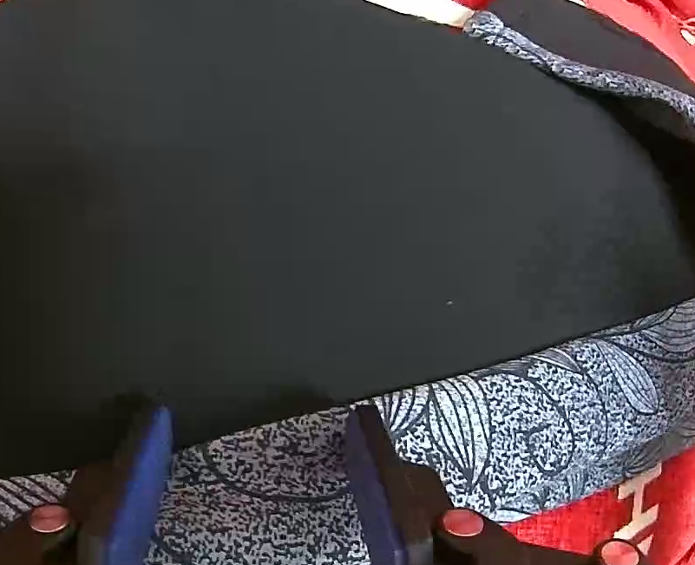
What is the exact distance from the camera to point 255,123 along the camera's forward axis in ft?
0.52

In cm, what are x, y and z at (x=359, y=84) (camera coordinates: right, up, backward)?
(0.6, 7.1, -18.5)

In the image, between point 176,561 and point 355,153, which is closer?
point 176,561

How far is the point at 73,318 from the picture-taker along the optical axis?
11.8cm

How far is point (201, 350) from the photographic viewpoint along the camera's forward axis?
0.13m

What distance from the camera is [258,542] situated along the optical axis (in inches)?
4.52

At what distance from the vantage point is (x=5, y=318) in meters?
0.11

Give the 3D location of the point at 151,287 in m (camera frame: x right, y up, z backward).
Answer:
(-0.049, -0.001, -0.129)

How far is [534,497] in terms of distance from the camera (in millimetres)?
158

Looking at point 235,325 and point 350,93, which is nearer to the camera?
point 235,325

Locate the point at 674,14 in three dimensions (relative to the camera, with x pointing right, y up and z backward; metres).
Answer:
(0.442, 0.336, -0.536)

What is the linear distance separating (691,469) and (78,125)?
1.036 ft

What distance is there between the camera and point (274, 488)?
120mm

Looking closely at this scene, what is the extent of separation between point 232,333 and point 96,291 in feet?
0.12

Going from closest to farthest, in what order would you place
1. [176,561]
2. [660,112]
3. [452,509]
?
[452,509]
[176,561]
[660,112]

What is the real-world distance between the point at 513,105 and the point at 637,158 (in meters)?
0.08

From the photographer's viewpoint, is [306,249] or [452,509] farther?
[306,249]

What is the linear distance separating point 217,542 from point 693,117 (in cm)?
25.5

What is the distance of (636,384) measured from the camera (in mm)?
183

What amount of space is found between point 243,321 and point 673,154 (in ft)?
0.77

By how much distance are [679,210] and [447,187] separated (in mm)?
149

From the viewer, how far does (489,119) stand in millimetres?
209

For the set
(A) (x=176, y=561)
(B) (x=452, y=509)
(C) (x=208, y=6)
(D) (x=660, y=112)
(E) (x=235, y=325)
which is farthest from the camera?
(D) (x=660, y=112)
